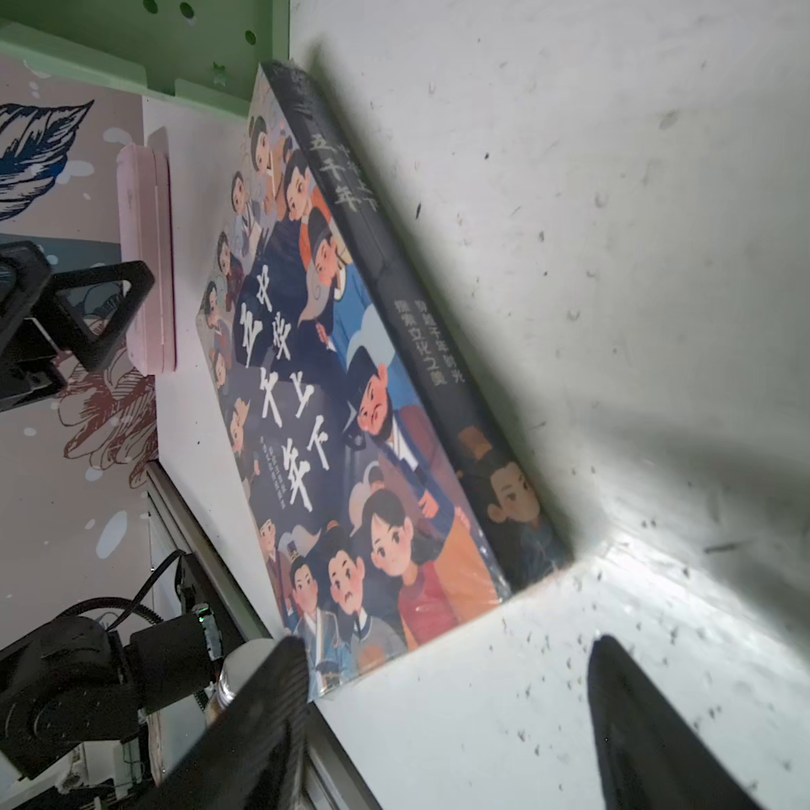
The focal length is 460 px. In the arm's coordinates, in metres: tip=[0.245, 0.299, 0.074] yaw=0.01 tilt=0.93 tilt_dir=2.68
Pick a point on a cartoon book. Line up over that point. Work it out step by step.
Cartoon book: at (403, 524)
Spot straight below the gripper: (597, 569)
Error right in the image ~ -0.057 m
Error up in the image ~ 0.004 m
Image right, in the arm's axes = (cos(yaw), sin(yaw)) = (cos(0.01), sin(0.01)) = (1.000, 0.010)
Image up, in the arm's axes = (-sin(yaw), cos(yaw)) = (-0.010, 1.000)
Move = error right * image right + error up * image up = -0.057 * (1.000, 0.010) + 0.004 * (-0.010, 1.000) = (-0.057, 0.003) m
New position = tip + move = (0.245, 0.299) + (-0.057, 0.003) = (0.188, 0.302) m
Distance to move = sqrt((-0.057)**2 + 0.003**2) = 0.057 m
Already lined up (within 0.02 m)? 0.057 >= 0.02, so no
